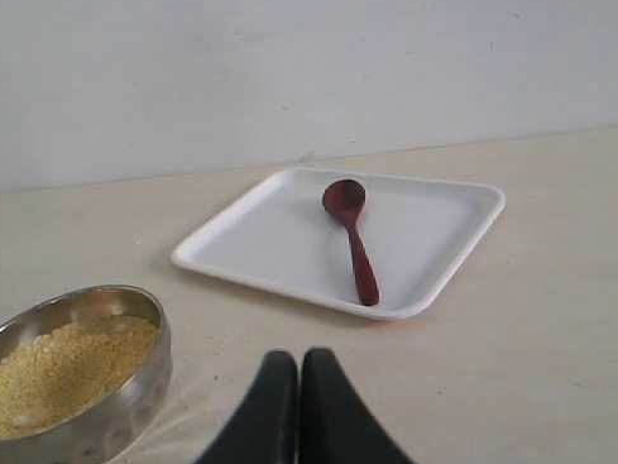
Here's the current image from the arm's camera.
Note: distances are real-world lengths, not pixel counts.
What is the distance between the point at column 303, row 30 and the point at column 172, row 157, measured point to point?
23 centimeters.

What's the camera depth reading for the point at column 303, row 30?
64 centimeters.

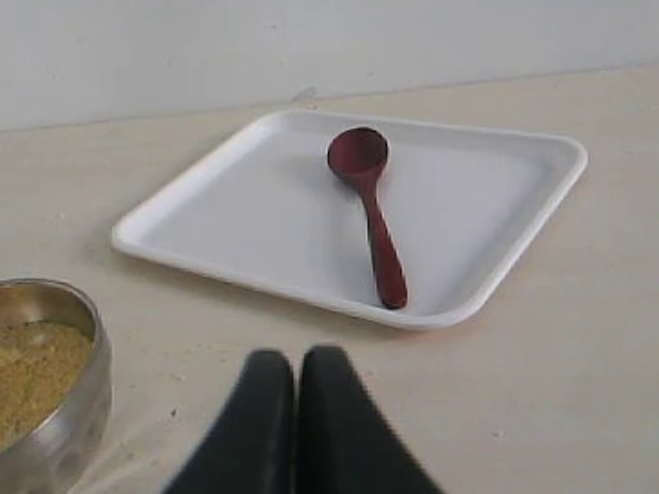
What is the distance between the point at column 382, row 303 and the point at column 9, row 411, measured point to point?
19 centimeters.

What's the camera depth reading for the point at column 428, row 95?
68 centimeters.

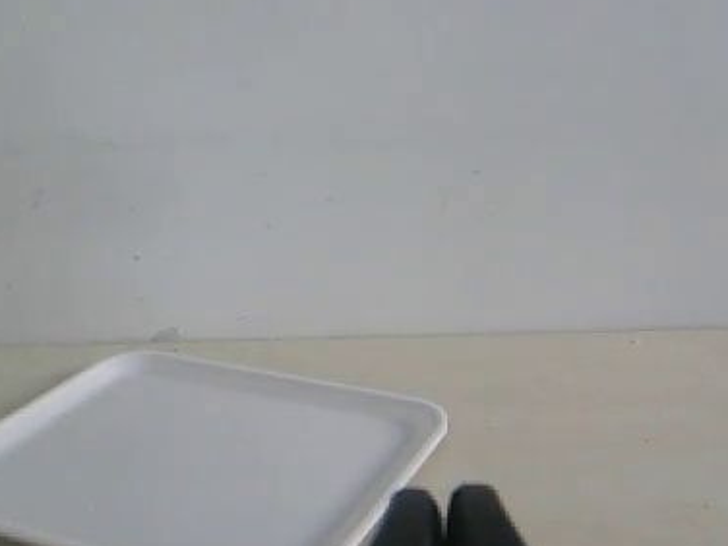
What is the distance between the point at column 254, row 525 and the point at column 70, row 264, measured point to point?
29 centimeters.

What's the camera depth reading for the point at column 713, row 465?
52 centimeters.

